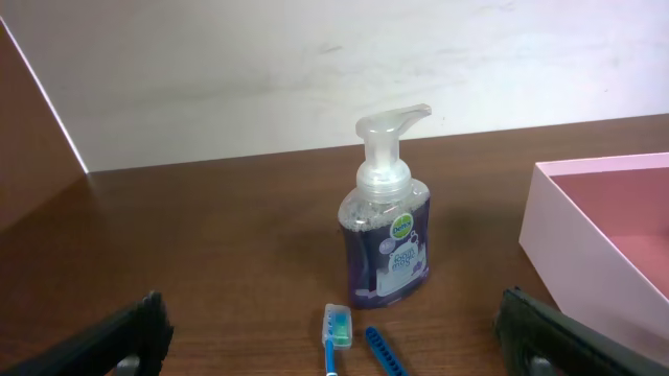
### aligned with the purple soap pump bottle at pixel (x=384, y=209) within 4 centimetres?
no

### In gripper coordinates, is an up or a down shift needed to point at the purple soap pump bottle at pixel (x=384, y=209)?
down

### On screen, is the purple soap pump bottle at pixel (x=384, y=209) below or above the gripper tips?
above

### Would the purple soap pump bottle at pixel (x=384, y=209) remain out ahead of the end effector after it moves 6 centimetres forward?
yes

